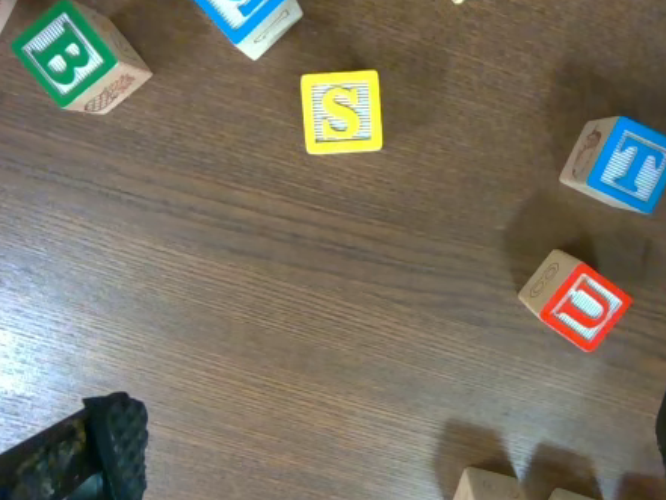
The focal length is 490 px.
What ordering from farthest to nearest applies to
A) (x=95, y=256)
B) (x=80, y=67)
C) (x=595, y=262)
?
(x=95, y=256), (x=595, y=262), (x=80, y=67)

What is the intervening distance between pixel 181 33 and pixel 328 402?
184mm

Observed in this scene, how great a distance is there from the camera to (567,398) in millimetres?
235

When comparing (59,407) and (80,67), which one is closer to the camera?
(80,67)

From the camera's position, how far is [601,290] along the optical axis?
19.4cm

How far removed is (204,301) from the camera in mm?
244

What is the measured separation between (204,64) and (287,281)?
0.10m

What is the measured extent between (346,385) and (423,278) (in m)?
0.07

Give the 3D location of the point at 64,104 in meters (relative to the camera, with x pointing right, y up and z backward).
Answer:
(-0.104, 0.056, -0.201)

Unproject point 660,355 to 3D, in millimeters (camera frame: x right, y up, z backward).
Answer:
(163, -53, -227)

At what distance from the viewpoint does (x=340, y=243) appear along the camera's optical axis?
23.2 cm

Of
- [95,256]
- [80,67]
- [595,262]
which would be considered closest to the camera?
[80,67]

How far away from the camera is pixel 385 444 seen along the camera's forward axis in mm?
249

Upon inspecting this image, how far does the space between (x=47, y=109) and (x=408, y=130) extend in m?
0.16

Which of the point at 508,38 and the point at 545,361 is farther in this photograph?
the point at 545,361

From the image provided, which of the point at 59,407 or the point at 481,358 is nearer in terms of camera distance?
the point at 481,358

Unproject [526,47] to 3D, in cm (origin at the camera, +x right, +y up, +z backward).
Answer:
(8.6, 9.0, -20.7)

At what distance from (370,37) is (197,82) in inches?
3.14

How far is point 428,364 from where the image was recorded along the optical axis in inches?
9.41

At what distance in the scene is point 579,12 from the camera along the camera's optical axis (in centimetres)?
20.2

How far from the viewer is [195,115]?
0.23 metres

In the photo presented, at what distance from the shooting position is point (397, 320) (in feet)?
0.78

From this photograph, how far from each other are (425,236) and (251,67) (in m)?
0.11
